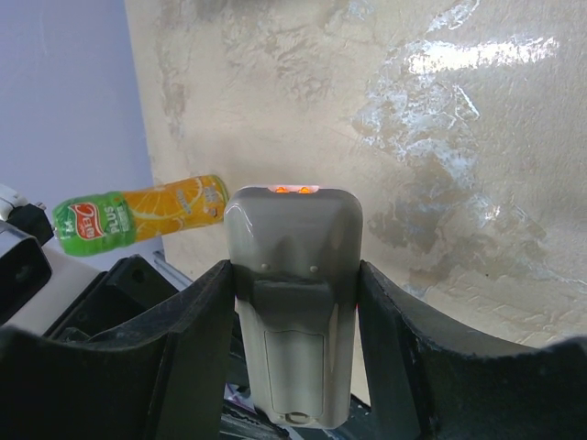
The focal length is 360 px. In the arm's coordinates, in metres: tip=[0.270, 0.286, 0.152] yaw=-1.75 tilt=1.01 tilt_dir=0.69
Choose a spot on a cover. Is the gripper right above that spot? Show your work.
Cover: pixel (293, 361)
Spot straight below the gripper: (462, 215)
Offset right in the image ≈ 0.010 m, after correcting for the viewing angle (in raw pixels, the point is left of the landing spot)
Offset up in the image ≈ -0.034 m
Image right, in the arm's axes = (cos(yaw), sin(yaw)) = (cos(-1.75), sin(-1.75)) = (-0.178, -0.984)
Image up, in the arm's axes = (-sin(yaw), cos(yaw)) = (0.984, -0.178)
Move = offset right * image right + offset up * image up = 0.010 * (-0.178, -0.984) + (-0.034) * (0.984, -0.178) = (-0.035, -0.004) m
Target = tip + move = (0.270, 0.286) + (-0.035, -0.004) = (0.235, 0.282) m
Length of the move = sqrt((-0.035)^2 + (-0.004)^2) = 0.035 m
Lined up (within 0.02 m)? 0.035 >= 0.02, so no
